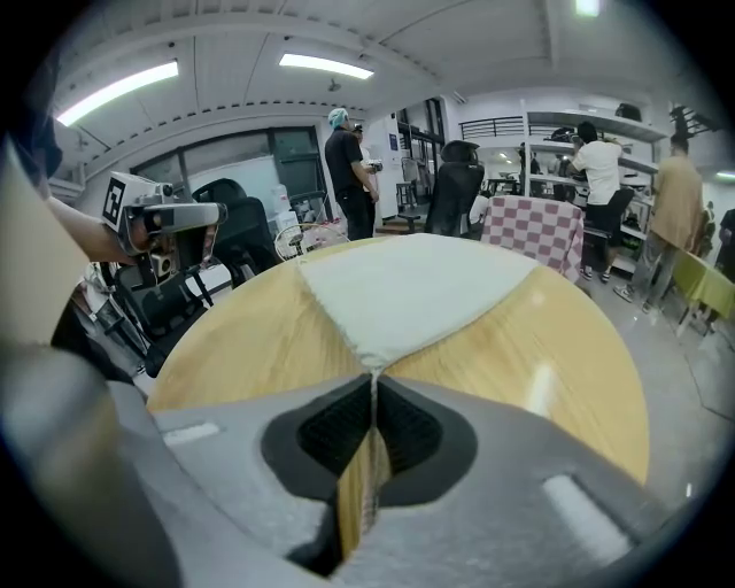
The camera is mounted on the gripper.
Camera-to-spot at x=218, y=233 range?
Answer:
0.78 m
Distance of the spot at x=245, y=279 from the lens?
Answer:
1.00 m
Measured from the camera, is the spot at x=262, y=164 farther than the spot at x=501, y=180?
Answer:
No
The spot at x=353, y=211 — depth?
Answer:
1.52 m
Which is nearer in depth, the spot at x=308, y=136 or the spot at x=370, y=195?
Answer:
The spot at x=370, y=195
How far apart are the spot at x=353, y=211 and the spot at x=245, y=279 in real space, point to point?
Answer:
1.06 m
